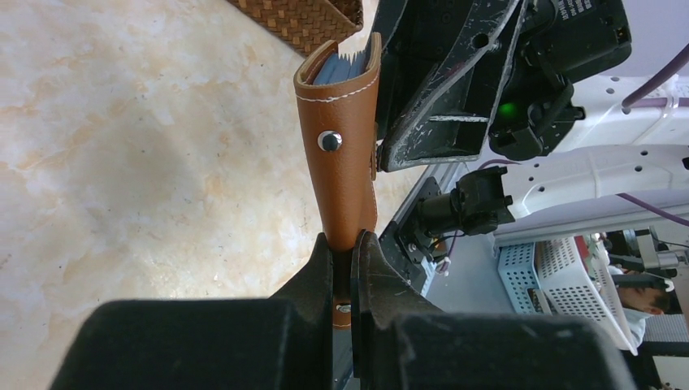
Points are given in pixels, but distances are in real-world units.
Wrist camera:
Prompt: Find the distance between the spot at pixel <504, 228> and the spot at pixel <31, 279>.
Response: Close to 0.890 m.

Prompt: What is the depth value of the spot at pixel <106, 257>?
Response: 0.231 m from the camera.

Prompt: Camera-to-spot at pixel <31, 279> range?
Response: Estimated at 0.200 m.

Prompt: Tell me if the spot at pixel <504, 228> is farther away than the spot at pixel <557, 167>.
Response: yep

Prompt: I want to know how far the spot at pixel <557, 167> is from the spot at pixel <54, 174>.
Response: 0.512 m

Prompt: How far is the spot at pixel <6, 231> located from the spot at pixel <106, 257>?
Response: It's about 0.051 m.

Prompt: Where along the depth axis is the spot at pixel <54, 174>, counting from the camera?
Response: Approximately 0.219 m.

